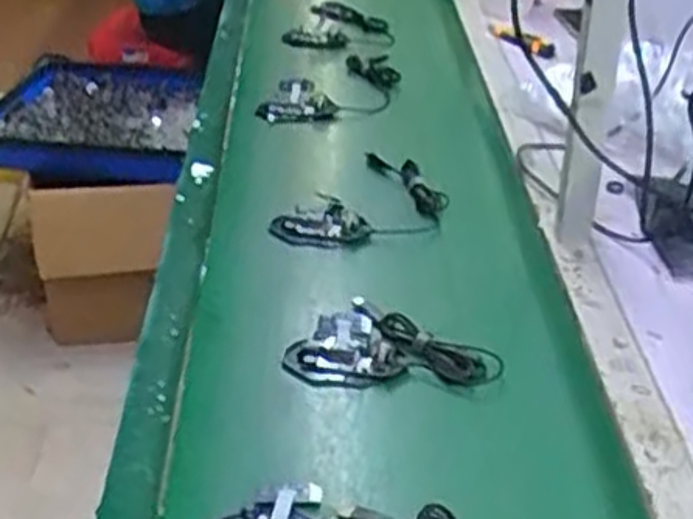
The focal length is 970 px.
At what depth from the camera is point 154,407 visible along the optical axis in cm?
86.6

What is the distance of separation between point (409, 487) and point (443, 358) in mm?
160

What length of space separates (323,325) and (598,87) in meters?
0.375

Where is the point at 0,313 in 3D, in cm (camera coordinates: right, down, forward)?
(-76.4, 11.9, 215.0)

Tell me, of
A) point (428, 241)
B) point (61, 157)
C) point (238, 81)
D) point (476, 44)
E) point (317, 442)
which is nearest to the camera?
point (317, 442)

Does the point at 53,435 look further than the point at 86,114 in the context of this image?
No

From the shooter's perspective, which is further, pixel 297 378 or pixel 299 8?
pixel 299 8

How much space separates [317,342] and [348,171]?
1.195ft

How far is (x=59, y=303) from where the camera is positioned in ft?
6.541

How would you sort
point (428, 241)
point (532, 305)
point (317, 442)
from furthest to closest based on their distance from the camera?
point (428, 241) > point (532, 305) > point (317, 442)

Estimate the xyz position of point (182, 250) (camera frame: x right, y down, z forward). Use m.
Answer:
(-0.186, -0.010, 1.104)

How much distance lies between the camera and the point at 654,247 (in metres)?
1.095

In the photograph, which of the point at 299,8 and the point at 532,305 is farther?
the point at 299,8

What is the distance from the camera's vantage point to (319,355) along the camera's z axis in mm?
923

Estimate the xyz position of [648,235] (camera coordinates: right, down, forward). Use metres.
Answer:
(0.342, -0.027, 1.102)

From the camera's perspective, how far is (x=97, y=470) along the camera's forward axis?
1.703 meters

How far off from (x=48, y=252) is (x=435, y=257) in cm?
97.2

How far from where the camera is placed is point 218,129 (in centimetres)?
131.0

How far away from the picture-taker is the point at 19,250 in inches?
86.88

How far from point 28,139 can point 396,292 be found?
1.210 meters

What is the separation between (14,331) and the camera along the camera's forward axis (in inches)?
83.09

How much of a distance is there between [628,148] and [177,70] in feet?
3.684

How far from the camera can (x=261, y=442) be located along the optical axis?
854 millimetres
